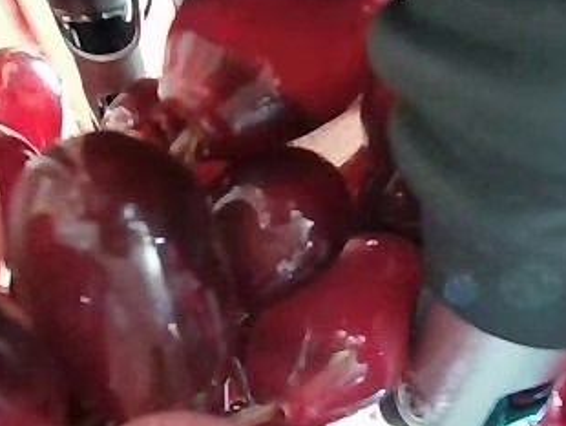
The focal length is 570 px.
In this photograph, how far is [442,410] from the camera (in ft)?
0.24

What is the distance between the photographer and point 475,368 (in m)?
0.07

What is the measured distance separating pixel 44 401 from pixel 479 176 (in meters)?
0.05

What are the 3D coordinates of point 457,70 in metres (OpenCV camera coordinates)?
(0.015, -0.012, 0.052)

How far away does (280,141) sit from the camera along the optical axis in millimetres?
73

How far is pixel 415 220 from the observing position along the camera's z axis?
7.4 centimetres

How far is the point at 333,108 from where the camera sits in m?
0.07

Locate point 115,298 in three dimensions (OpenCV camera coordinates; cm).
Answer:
(-1.8, 0.9, 6.0)

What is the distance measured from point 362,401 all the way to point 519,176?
0.03 metres

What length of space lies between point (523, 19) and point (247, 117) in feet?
0.11

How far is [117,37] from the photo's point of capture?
0.11 metres

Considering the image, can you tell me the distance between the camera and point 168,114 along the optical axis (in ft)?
0.25

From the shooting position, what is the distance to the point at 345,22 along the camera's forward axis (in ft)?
0.22

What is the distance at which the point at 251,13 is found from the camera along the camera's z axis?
2.68 inches

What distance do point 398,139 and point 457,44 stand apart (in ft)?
0.04

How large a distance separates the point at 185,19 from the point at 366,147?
0.03 meters

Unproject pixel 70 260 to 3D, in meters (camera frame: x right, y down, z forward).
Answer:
(-0.023, 0.005, 0.061)
